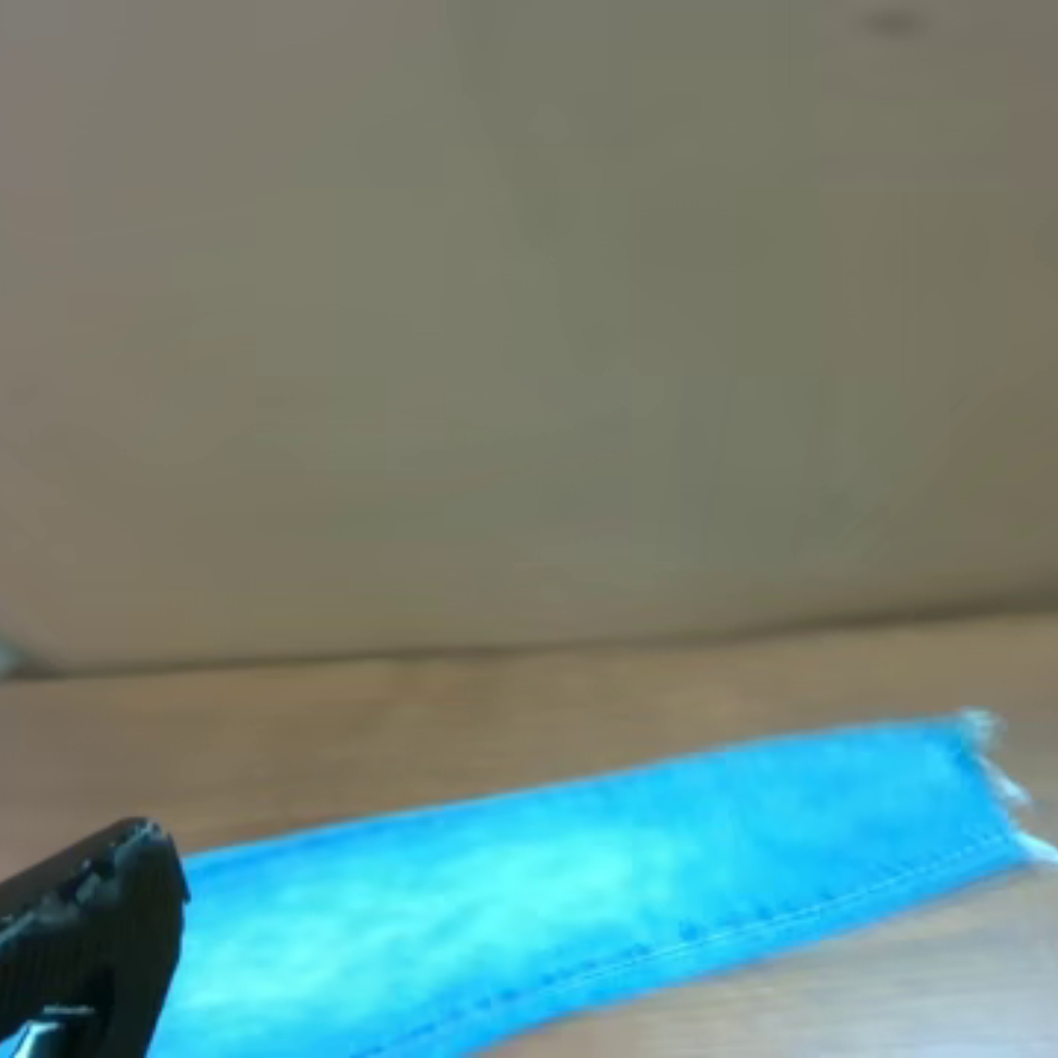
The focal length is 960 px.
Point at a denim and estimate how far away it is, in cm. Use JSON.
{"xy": [401, 936], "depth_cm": 70.4}
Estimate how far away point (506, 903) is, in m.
0.699
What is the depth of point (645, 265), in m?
0.541
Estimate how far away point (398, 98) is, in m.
0.475
